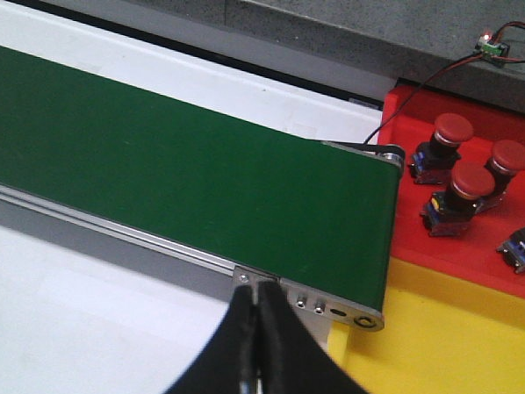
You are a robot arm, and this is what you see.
(1) Before grasping the red button located at (454, 127), does the gripper need to go left?
(a) No
(b) Yes
Solution: (a)
(2) Under 800 mm from my fingertips to the red tray located at (468, 256)?
(a) Yes
(b) No
Solution: (a)
(3) How far away along the pointing direction is the red button located at (454, 127) from the gripper fingertips?
(a) 61 mm
(b) 187 mm
(c) 107 mm
(d) 327 mm
Solution: (d)
